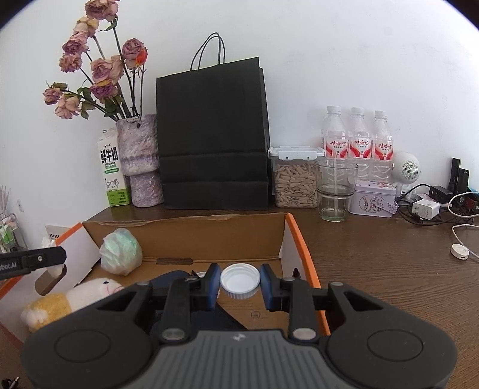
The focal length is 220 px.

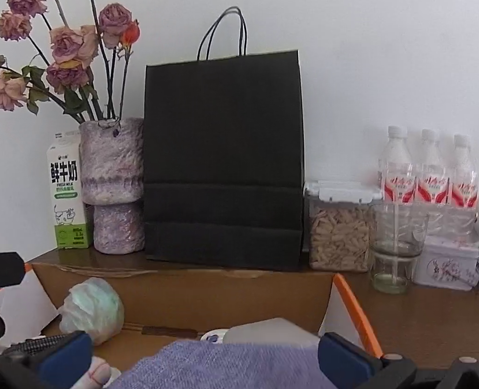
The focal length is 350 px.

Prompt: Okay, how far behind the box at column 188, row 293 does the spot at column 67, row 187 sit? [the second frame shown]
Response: Roughly 28.8 cm

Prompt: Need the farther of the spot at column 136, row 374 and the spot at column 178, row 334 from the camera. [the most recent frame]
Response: The spot at column 178, row 334

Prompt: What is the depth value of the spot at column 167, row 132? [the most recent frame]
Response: Roughly 53.6 cm

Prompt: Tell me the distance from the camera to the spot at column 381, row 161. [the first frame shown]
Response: Roughly 44.1 cm

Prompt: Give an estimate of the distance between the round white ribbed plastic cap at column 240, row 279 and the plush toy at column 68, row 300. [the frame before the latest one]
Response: Roughly 16.3 cm

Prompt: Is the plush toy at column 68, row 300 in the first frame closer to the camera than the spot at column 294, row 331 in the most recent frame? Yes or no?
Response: Yes

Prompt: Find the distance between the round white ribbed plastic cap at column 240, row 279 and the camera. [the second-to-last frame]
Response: Roughly 11.7 cm

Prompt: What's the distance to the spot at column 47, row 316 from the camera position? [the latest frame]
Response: Roughly 31.9 cm

